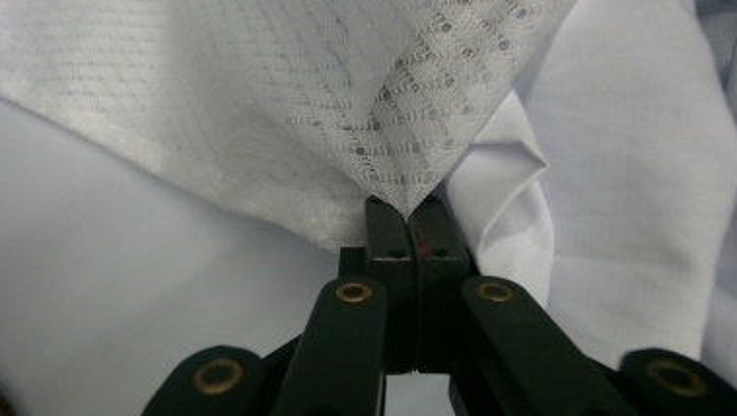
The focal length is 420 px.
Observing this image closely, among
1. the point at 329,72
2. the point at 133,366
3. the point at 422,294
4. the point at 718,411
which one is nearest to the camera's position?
the point at 718,411

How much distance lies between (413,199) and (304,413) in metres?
0.061

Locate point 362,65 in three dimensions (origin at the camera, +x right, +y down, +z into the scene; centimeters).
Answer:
(-0.1, -3.5, 10.4)

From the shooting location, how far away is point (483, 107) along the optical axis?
0.094 m

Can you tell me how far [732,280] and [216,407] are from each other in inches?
8.71

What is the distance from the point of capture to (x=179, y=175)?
162mm

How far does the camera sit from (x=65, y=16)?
16.8 centimetres

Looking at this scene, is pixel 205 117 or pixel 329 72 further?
pixel 205 117

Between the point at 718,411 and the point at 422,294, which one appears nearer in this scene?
the point at 718,411

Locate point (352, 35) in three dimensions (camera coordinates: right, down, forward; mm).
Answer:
(-4, -43, 105)

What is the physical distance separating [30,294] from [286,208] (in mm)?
101

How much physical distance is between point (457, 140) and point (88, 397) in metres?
0.153

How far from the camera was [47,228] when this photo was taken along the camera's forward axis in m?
0.153

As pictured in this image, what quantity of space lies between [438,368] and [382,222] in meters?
0.032

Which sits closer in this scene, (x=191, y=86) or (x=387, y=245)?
(x=387, y=245)

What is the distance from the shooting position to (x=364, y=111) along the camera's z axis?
0.105 metres

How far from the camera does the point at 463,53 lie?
0.092 metres

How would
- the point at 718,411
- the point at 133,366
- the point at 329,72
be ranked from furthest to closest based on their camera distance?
1. the point at 133,366
2. the point at 329,72
3. the point at 718,411

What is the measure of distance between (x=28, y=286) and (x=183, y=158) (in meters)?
0.071

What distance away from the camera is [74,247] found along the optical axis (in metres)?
0.153

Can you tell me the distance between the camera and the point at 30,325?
14.6 cm

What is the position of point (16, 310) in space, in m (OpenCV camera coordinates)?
(-0.126, 0.037, 0.146)

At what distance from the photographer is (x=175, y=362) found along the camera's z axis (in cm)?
15.2
